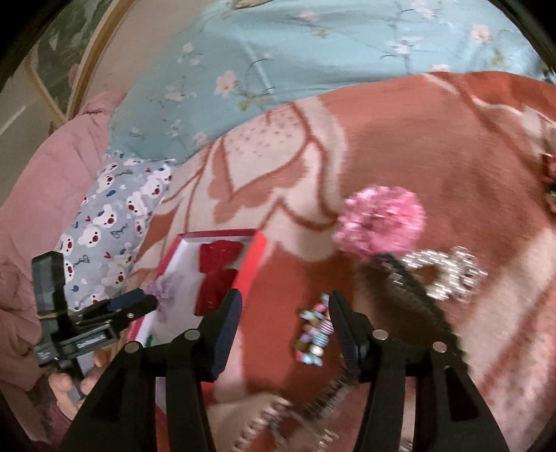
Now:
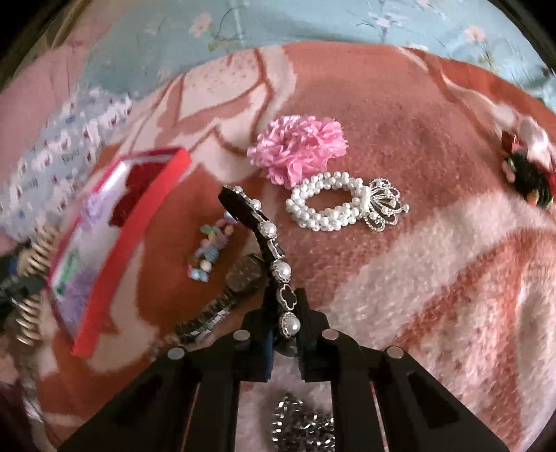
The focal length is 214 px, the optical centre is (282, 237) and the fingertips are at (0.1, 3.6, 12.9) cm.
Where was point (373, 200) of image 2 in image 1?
[456, 272]
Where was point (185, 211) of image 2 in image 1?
[278, 296]
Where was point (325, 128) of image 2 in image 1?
[405, 206]
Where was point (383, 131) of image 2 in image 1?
[446, 189]
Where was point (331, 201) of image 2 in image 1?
[421, 279]
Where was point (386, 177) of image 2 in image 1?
[461, 243]
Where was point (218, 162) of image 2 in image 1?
[295, 240]
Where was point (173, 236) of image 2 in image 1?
[272, 322]
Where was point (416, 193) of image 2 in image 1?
[486, 255]
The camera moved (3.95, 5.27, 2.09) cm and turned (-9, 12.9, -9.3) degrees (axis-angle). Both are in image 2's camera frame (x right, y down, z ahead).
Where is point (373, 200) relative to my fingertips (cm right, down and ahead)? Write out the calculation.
In image 1: (456, 272)
Lens distortion: too large to triangulate
Depth by eye ~ 14.1 cm
Right of the camera ~ 6.5 cm
Down from the camera ~ -2.7 cm
Offset = (right, down, depth) - fingertips = (6.5, -2.7, 14.1) - (0.1, 3.6, 12.9) = (6.4, -6.3, 1.2) cm
Between the fingers? no
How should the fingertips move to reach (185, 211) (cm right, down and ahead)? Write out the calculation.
In image 1: (278, 296)
Lens distortion: too large to triangulate
Depth by eye ~ 21.4 cm
Right of the camera ~ -10.4 cm
Down from the camera ~ -2.8 cm
Offset = (right, down, depth) - fingertips = (-10.4, -2.8, 21.4) - (0.1, 3.6, 12.9) = (-10.5, -6.4, 8.5) cm
Between the fingers? no
